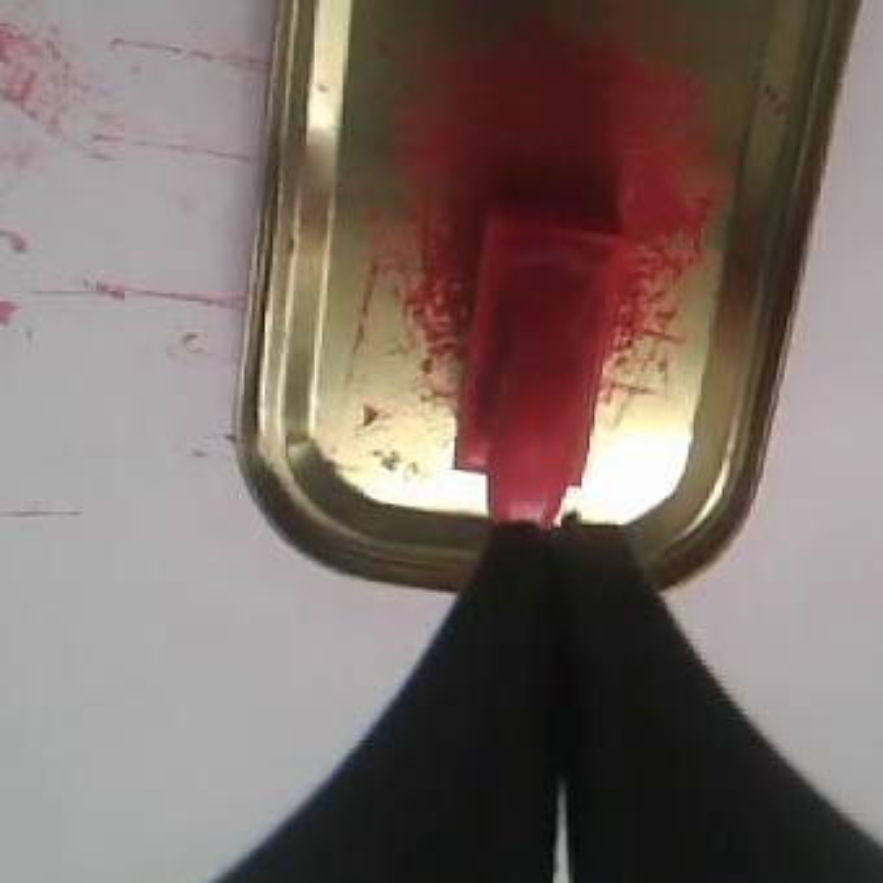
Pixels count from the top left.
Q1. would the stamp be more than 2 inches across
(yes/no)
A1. no

